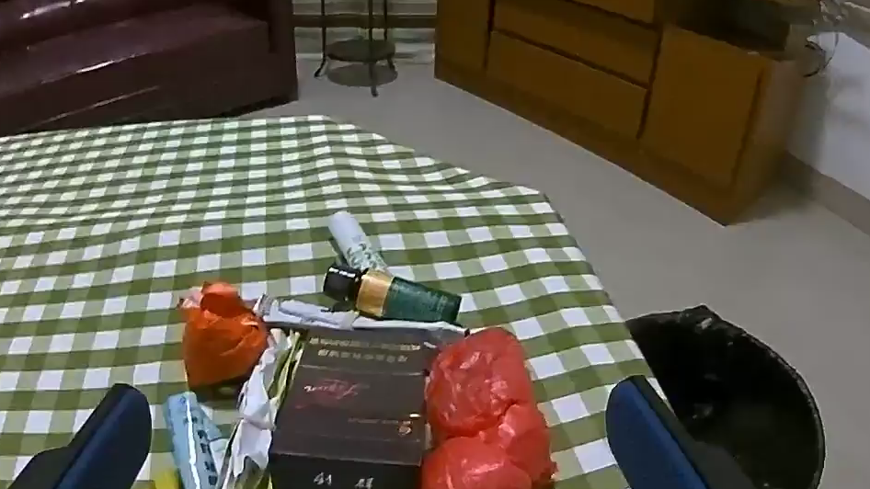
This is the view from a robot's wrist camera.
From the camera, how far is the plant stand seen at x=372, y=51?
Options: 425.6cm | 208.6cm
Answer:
208.6cm
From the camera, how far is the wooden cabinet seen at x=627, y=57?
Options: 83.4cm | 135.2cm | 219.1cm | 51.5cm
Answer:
135.2cm
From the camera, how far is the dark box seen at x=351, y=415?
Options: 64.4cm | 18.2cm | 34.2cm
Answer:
18.2cm
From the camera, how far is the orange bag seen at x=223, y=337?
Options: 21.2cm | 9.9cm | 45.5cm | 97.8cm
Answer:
21.2cm
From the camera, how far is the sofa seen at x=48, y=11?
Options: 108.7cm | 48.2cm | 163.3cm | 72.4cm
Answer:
163.3cm
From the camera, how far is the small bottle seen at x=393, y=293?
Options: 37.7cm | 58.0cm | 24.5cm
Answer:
24.5cm
